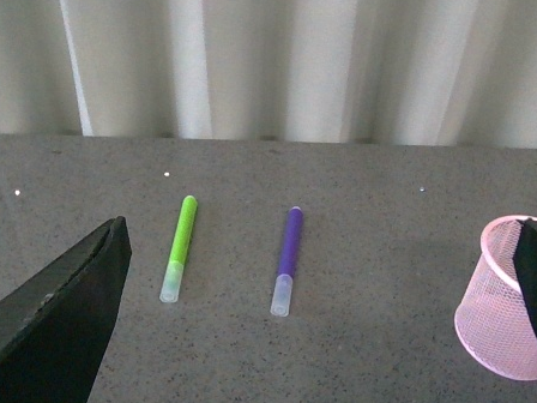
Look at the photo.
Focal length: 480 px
### In the wrist camera's image, what's the vertical gap between the purple pen and the gripper's pointing direction? (in cm) Round it. Return JSON. Count down as positive.
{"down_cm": 26}

### How far is the purple pen in front of your fingers, counting only the direction they point? (in cm) Round it. Return JSON.
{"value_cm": 22}

